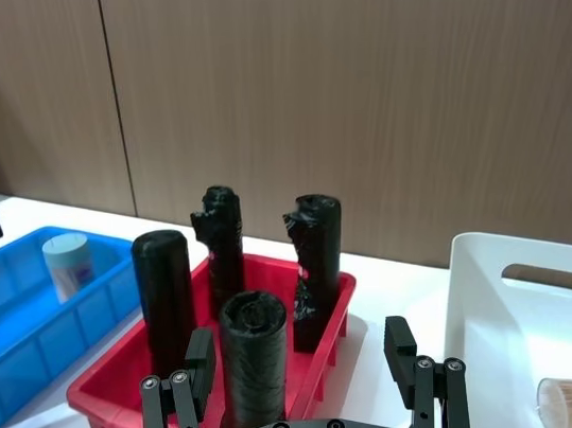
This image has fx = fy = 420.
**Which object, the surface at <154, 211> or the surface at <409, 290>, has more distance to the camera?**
the surface at <154, 211>

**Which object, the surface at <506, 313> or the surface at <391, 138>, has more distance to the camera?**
the surface at <391, 138>

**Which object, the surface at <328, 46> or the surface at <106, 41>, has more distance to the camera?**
the surface at <106, 41>

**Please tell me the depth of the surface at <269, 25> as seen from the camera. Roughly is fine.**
54 cm

